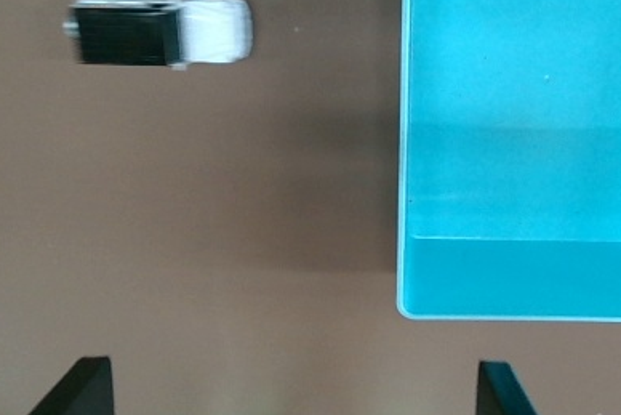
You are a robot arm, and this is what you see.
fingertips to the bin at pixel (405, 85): Right 2.2 inches, up 2.9 inches, forward 10.1 inches.
